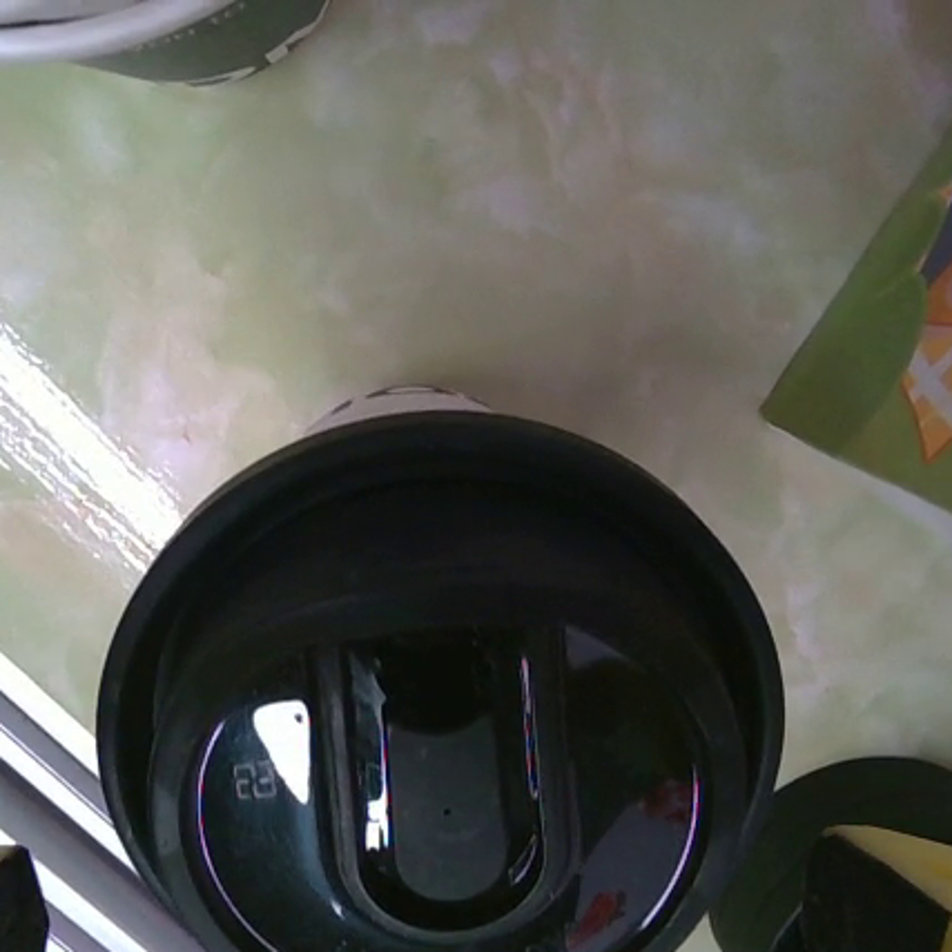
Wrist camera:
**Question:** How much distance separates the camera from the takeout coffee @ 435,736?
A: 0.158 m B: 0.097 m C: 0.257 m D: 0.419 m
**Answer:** B

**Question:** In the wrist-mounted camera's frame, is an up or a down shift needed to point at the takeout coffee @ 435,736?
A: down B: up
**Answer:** B

